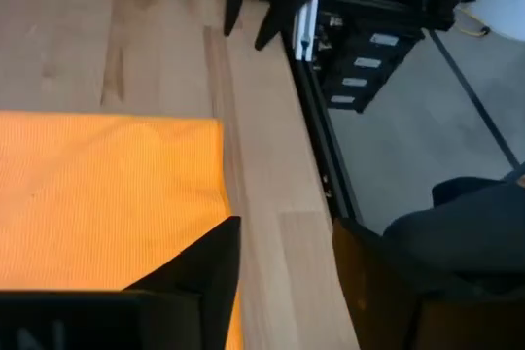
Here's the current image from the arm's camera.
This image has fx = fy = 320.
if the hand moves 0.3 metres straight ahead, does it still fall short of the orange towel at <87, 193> no
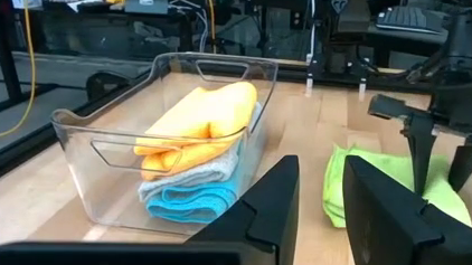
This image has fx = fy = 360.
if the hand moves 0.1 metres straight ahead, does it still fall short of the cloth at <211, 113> yes
